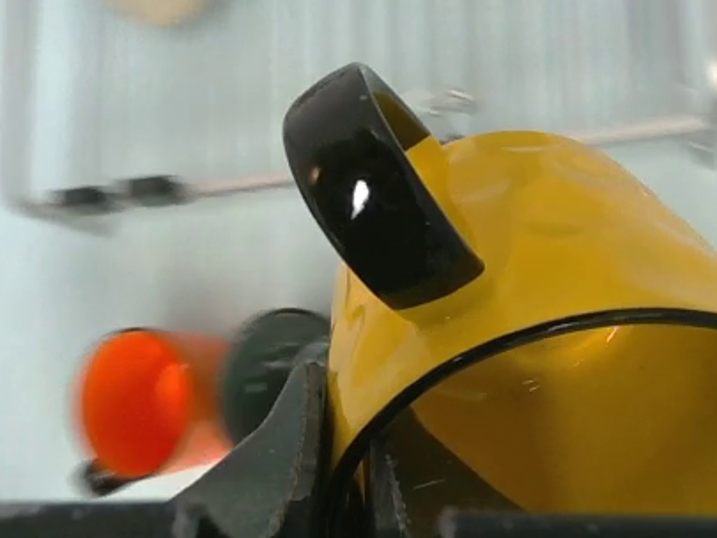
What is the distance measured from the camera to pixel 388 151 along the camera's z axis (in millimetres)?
89

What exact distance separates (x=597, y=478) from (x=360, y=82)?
0.108 metres

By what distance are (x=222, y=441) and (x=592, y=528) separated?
0.386 m

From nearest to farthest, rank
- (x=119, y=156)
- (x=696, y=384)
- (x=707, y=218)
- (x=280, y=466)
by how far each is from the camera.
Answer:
1. (x=280, y=466)
2. (x=696, y=384)
3. (x=707, y=218)
4. (x=119, y=156)

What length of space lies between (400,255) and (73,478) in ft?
1.626

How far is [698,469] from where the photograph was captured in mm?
141

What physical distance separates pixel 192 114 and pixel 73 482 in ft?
0.944

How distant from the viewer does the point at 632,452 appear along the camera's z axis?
153mm

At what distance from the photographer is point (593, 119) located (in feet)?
1.307

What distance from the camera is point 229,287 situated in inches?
18.79

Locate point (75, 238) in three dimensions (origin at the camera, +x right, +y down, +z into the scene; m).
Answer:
(-0.221, -0.024, 0.538)

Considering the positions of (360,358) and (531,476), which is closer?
(360,358)

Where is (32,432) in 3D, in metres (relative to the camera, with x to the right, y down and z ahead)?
(-0.255, 0.128, 0.530)

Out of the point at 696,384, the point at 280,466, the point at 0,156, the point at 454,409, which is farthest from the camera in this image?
the point at 0,156

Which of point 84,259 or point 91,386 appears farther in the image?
point 84,259

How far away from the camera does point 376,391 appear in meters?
0.098

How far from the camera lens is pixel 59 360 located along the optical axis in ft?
1.735

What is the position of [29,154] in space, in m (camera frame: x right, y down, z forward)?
(-0.270, -0.093, 0.569)

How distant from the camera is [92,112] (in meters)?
0.547

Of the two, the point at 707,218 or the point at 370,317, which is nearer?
the point at 370,317

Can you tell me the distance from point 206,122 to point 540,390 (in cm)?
38.8

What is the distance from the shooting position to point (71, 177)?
54.7 centimetres
